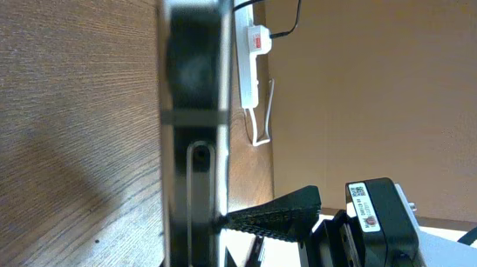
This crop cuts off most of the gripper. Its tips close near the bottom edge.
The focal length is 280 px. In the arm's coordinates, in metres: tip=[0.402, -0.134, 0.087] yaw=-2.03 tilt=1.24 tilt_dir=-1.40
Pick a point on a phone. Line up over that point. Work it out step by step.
Phone: at (195, 22)
Going straight down, the gripper lands at: (5, 236)
Error right in the image ~ -0.050 m (measured in the arm's xy plane; from this camera angle, the point appears right of the landing spot)
Error up in the image ~ 0.051 m
Image right, in the arm's axes = (cos(yaw), sin(yaw)) = (cos(-2.03), sin(-2.03)) = (-0.443, -0.896)
Image up, in the arm's axes = (-sin(yaw), cos(yaw)) = (0.896, -0.443)
Move = error right * image right + error up * image up = -0.050 * (-0.443, -0.896) + 0.051 * (0.896, -0.443) = (0.068, 0.022) m
New position = tip + move = (0.402, -0.134) + (0.068, 0.022) = (0.470, -0.112) m
Distance to move = sqrt(0.068**2 + 0.022**2) = 0.071 m
Lined up to begin with (within 0.02 m)? 0.071 >= 0.02, so no
